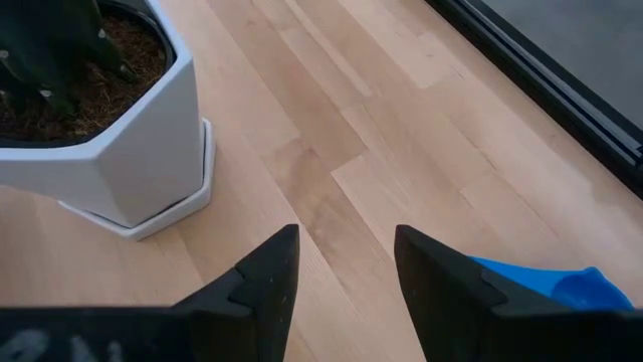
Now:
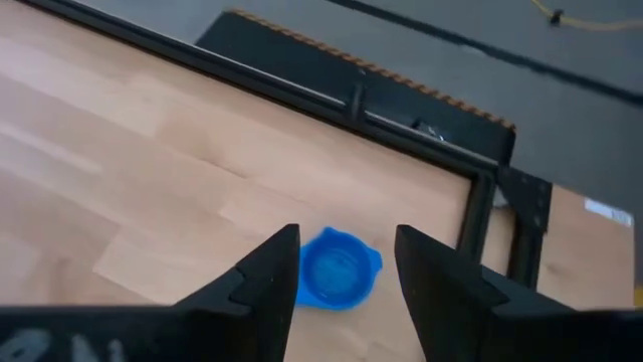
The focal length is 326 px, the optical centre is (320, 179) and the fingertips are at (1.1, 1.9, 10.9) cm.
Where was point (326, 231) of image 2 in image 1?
[592, 273]
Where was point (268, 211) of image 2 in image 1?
[508, 213]
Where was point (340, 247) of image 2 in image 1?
[602, 296]
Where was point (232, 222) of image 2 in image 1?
[470, 205]
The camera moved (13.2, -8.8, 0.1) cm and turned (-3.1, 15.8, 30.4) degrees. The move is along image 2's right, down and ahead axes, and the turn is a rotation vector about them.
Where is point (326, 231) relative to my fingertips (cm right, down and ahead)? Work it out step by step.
Match in image 1: (592, 273)
Lens distortion: small
With the camera's turn undone = (592, 273) rotated by (3.1, -15.8, -30.4) degrees = (471, 137)
Disparity in x = 471 − 326 = 145 px
Pixels from centre = 471 − 320 = 151 px
Depth = (focal length × move right − pixels from centre × move ahead) ÷ disparity = (326 × 13.2 − 151 × 0.1) ÷ 145 = (4303.2 − 15.1) ÷ 145 = 4288.1 ÷ 145 = 29.6 cm
Right of the camera = (x − centre x) × depth ÷ focal length = (326 − 320) × 29.6 ÷ 326 = 0.5 cm
Down from the camera = (y − centre y) × depth ÷ focal length = (231 − 179) × 29.6 ÷ 326 = 4.7 cm
From the fingertips = (right, down, depth) − fingertips = (0.5, 4.7, 29.6) − (1.1, 1.9, 10.9) = (-0.6, 2.8, 18.7) cm
Would the fingertips close on that exact spot? no
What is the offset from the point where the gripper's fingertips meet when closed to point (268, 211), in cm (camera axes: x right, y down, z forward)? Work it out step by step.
Match in image 1: (508, 213)
Lens distortion: small
With the camera's turn undone = (508, 213) rotated by (3.1, -15.8, -30.4) degrees = (394, 126)
Disparity in x = 394 − 268 = 126 px
Pixels from centre = 394 − 320 = 74 px
Depth = (focal length × move right − pixels from centre × move ahead) ÷ disparity = (326 × 13.2 − 74 × 0.1) ÷ 126 = (4303.2 − 7.4) ÷ 126 = 4295.8 ÷ 126 = 34.1 cm
Right of the camera = (x − centre x) × depth ÷ focal length = (268 − 320) × 34.1 ÷ 326 = -5.4 cm
Down from the camera = (y − centre y) × depth ÷ focal length = (211 − 179) × 34.1 ÷ 326 = 3.3 cm
From the fingertips = (right, down, depth) − fingertips = (-5.4, 3.3, 34.1) − (1.1, 1.9, 10.9) = (-6.5, 1.4, 23.2) cm
Would the fingertips close on that exact spot? no
